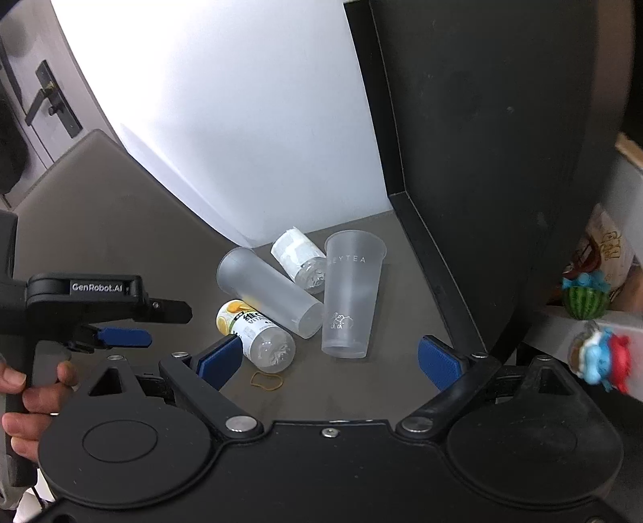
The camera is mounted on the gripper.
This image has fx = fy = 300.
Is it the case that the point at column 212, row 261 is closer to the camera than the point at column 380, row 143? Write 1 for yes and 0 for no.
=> 0
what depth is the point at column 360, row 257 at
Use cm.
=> From the viewpoint of this photo, the point at column 360, row 257 is 38.3 cm away.
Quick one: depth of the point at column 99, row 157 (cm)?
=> The z-distance from the camera to the point at column 99, row 157 is 37.4 cm.
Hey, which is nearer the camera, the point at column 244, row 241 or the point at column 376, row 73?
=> Checking the point at column 244, row 241 against the point at column 376, row 73, the one with less depth is the point at column 376, row 73.
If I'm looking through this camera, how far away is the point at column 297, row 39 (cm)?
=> The z-distance from the camera to the point at column 297, row 39 is 31.9 cm.
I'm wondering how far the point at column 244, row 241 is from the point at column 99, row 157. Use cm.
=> The Euclidean distance from the point at column 99, row 157 to the point at column 244, row 241 measures 36.0 cm.
